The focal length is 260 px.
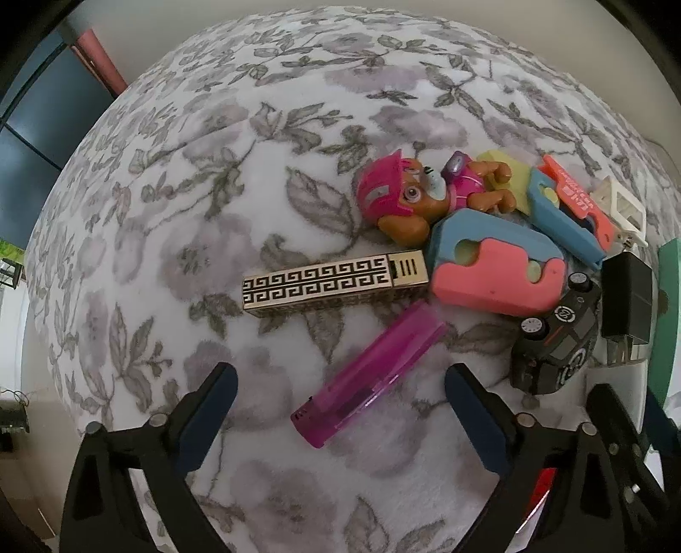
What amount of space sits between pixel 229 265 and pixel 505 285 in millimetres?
138

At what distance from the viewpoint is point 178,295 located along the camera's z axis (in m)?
0.136

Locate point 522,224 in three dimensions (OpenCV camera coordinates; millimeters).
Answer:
(106, -40, 121)

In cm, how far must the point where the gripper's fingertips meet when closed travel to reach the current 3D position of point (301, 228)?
7.1

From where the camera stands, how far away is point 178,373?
0.410 ft

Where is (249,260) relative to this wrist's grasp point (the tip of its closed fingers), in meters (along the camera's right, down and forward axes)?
(-0.048, -0.052, 0.004)

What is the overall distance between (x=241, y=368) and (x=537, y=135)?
265 millimetres

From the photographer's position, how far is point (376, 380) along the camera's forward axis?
0.105 meters

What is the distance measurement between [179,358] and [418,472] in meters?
0.141

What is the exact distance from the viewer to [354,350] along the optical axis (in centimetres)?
11.8

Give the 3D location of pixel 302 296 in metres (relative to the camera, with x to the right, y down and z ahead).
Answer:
(-0.015, 0.002, 0.107)

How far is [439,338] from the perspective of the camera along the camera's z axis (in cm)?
11.4

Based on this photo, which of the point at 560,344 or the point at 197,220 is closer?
the point at 560,344

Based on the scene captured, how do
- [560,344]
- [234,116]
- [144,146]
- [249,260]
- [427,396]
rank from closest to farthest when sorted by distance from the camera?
[560,344], [427,396], [249,260], [234,116], [144,146]

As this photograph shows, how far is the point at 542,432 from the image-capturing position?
0.055 metres

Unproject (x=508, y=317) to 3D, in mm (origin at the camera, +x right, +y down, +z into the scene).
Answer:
(86, 13, 112)

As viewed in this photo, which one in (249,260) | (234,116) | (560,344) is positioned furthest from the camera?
(234,116)

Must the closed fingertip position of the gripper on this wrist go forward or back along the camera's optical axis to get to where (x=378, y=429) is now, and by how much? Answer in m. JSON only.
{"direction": "back", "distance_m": 0.022}

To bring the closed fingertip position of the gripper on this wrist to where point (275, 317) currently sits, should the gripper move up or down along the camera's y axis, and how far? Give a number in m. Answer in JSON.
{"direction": "up", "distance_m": 0.022}

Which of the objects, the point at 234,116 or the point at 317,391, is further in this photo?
the point at 234,116

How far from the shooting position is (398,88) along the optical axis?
0.509 ft

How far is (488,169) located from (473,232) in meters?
0.048

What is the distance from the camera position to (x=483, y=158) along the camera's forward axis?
12.3 cm

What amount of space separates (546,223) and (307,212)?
13.6 centimetres

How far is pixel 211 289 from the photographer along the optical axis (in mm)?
134

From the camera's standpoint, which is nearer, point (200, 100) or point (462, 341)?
point (462, 341)

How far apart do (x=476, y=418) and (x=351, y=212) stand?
4.47 inches
